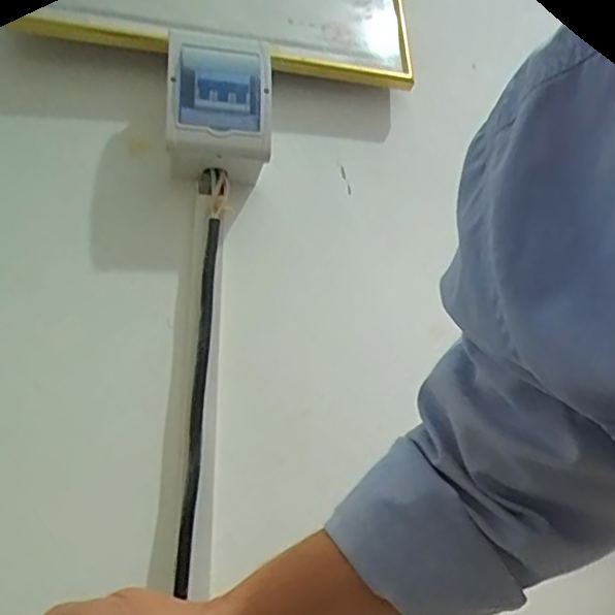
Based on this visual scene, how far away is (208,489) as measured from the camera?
1.804 ft

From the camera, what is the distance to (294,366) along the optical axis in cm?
62.6

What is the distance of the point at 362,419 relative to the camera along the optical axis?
2.135 ft

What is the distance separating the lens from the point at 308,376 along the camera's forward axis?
63.1 cm

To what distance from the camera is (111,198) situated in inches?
24.01

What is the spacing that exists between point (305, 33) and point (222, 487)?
1.611 feet

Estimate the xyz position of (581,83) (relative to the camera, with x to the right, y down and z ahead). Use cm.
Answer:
(10.8, -8.9, 24.0)

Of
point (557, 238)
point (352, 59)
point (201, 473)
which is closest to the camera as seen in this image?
point (557, 238)

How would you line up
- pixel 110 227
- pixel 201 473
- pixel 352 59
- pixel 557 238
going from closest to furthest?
pixel 557 238, pixel 201 473, pixel 110 227, pixel 352 59

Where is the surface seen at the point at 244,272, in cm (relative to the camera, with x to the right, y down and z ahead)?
(-6.5, -3.5, 62.0)

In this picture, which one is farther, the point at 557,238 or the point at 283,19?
the point at 283,19

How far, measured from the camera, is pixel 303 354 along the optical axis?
632mm

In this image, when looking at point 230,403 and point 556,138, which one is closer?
point 556,138

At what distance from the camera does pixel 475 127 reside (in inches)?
30.18

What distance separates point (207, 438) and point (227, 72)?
35.3 cm

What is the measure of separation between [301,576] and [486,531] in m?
0.103

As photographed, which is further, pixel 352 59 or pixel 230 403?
pixel 352 59

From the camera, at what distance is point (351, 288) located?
2.192 ft

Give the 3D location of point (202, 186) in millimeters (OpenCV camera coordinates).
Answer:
(-106, -123, 618)

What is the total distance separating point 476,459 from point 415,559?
6.3 centimetres

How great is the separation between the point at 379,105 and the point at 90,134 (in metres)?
0.350

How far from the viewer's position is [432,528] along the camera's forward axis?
330mm

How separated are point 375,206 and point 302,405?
0.787ft
